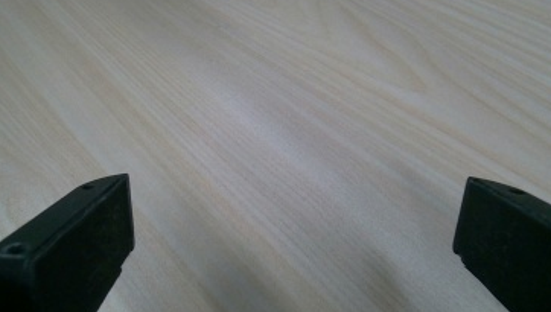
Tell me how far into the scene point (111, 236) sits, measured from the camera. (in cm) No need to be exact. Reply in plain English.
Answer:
Point (111, 236) is at a depth of 8 centimeters.
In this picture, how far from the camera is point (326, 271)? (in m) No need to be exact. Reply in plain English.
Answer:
Along the camera's viewing axis, point (326, 271) is 0.12 meters out.
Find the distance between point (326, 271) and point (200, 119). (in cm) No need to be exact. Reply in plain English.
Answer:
A string stretched from point (326, 271) to point (200, 119) would measure 9 centimeters.
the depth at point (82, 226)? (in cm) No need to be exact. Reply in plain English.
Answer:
The z-distance from the camera to point (82, 226) is 6 centimeters.
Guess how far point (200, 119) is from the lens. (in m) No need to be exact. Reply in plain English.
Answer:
Point (200, 119) lies at roughly 0.15 meters from the camera.
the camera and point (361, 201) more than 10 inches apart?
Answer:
no
